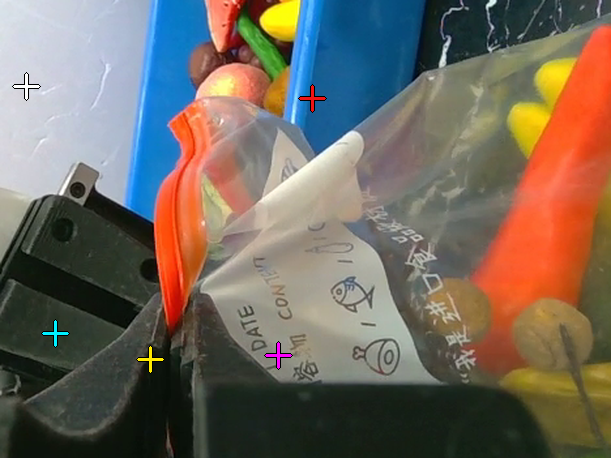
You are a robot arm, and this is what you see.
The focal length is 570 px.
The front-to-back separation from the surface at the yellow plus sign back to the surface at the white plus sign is 52 centimeters.
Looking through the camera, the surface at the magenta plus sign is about 16 centimeters away.
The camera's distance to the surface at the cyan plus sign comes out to 17 centimeters.
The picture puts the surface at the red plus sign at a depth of 37 centimeters.
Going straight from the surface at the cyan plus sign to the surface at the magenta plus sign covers 8 centimeters.
